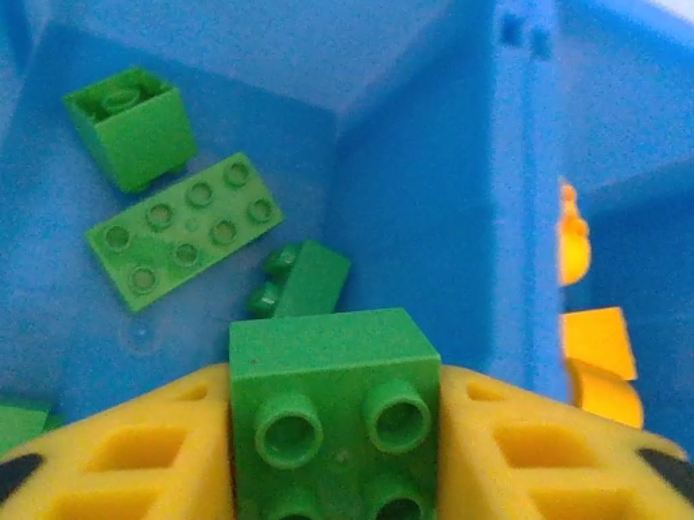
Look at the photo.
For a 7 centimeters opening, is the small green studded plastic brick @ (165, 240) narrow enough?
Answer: yes
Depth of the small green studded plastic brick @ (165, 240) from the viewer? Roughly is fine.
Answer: Somewhere near 18 centimeters.
